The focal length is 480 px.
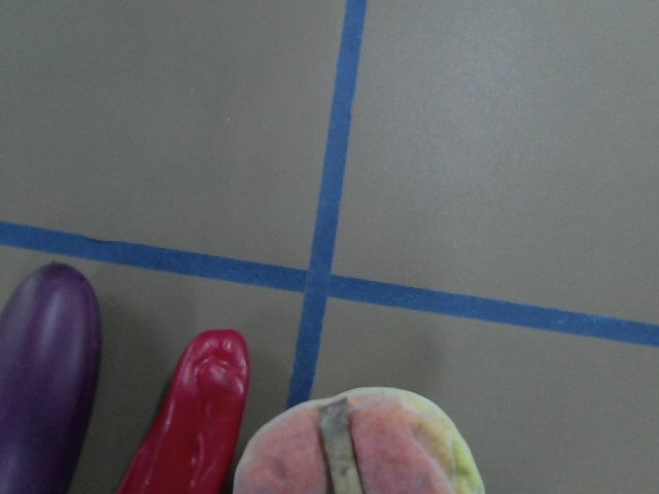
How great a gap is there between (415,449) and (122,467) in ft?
0.391

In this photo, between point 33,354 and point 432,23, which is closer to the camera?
point 33,354

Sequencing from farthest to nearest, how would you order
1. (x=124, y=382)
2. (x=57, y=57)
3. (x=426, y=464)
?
(x=57, y=57), (x=124, y=382), (x=426, y=464)

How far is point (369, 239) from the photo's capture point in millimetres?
212

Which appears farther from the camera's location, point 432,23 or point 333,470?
point 432,23

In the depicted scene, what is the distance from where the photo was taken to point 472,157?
0.222m

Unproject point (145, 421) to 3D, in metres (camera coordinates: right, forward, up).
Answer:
(-0.074, 0.191, -0.071)

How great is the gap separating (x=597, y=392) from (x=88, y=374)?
8.17 inches

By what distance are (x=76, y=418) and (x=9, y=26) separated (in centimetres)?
18.0

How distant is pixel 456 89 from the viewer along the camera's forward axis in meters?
0.227

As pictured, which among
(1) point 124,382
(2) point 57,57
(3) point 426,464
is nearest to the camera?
(3) point 426,464

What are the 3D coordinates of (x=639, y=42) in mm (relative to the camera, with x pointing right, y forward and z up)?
(157, 239, 103)

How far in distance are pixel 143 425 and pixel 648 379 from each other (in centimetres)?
21.7

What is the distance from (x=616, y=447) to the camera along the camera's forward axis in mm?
203

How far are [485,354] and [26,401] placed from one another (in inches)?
6.92

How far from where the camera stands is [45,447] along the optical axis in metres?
0.158

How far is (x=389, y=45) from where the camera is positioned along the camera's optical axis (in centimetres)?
22.9

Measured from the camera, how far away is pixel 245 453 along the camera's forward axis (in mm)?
157

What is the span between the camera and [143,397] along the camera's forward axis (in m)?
0.193

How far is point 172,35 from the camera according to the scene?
22.3cm

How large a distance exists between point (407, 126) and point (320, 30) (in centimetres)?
6.3

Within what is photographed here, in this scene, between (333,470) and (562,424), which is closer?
(333,470)

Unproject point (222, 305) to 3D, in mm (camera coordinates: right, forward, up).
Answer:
(-45, 202, -26)
